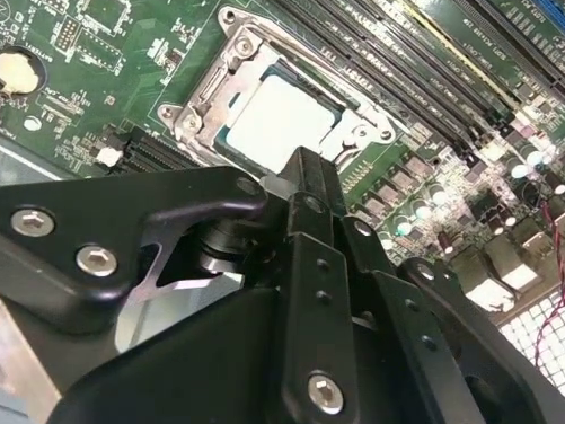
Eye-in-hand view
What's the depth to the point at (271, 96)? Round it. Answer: 21 centimetres
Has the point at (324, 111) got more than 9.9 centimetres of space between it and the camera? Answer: yes
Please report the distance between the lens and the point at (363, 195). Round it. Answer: 25 centimetres
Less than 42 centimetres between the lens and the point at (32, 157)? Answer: yes
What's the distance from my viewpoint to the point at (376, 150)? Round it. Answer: 23 centimetres
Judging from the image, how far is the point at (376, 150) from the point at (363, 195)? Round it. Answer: 3 centimetres
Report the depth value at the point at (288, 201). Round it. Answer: 12 centimetres
